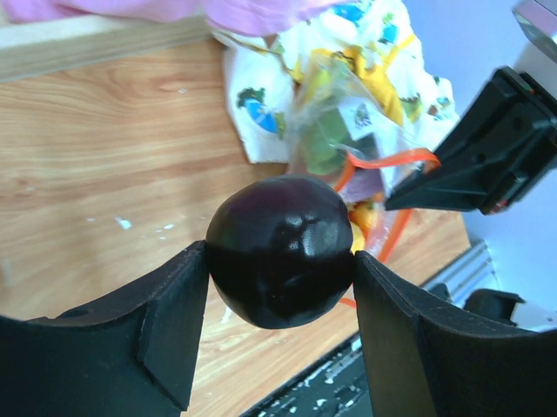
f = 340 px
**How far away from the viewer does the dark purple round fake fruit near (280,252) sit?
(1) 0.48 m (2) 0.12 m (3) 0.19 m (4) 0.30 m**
(2) 0.12 m

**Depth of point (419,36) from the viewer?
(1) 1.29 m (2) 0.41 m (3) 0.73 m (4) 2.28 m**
(3) 0.73 m

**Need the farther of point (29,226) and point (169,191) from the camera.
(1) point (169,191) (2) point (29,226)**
(1) point (169,191)

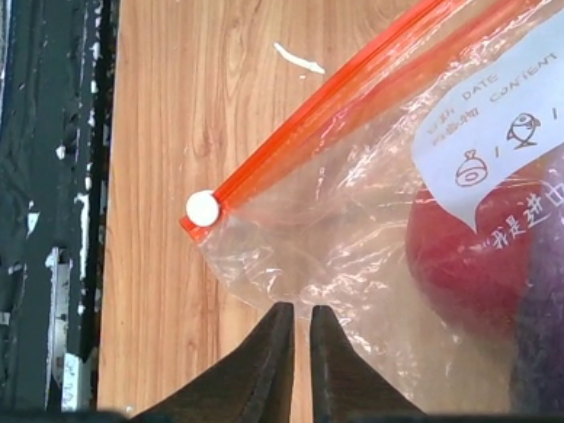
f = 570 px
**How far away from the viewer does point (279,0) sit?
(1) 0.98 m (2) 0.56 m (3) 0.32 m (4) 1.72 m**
(3) 0.32 m

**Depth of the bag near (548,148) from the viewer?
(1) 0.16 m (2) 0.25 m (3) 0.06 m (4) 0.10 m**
(1) 0.16 m

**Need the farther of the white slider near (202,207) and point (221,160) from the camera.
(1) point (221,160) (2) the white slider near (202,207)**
(1) point (221,160)

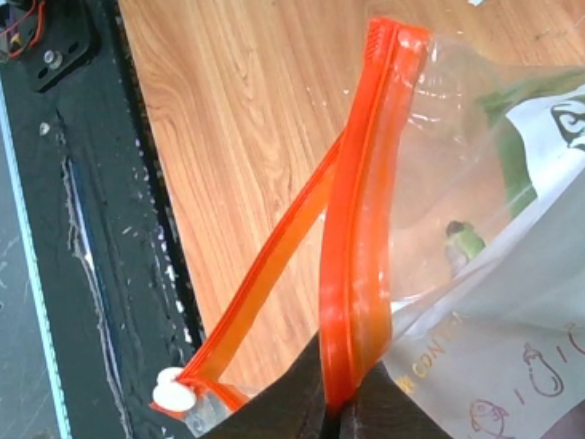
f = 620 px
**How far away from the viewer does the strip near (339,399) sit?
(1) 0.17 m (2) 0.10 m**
(2) 0.10 m

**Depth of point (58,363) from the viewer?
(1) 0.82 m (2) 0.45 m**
(2) 0.45 m

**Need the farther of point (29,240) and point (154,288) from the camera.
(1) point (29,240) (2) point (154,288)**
(1) point (29,240)

